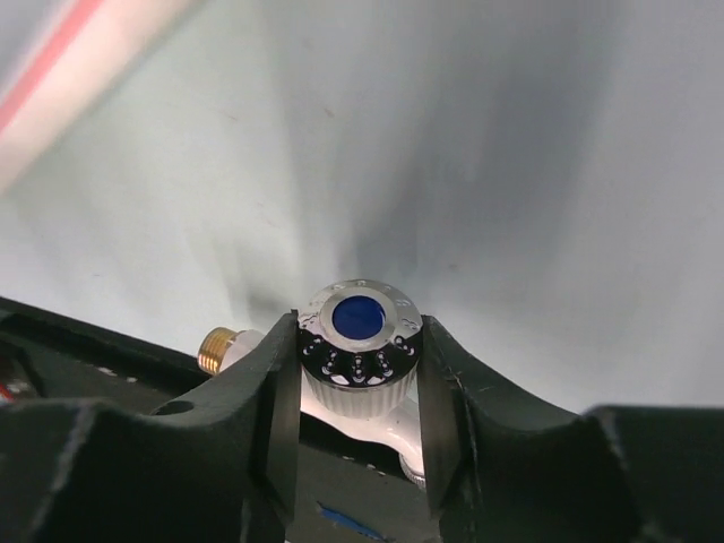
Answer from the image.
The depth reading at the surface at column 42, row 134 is 194 mm.
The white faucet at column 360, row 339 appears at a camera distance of 126 mm.
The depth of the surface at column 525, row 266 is 137 mm.
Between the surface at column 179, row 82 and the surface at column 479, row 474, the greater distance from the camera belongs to the surface at column 179, row 82.
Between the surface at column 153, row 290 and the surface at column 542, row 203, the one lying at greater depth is the surface at column 153, row 290.
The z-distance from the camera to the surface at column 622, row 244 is 121 mm.
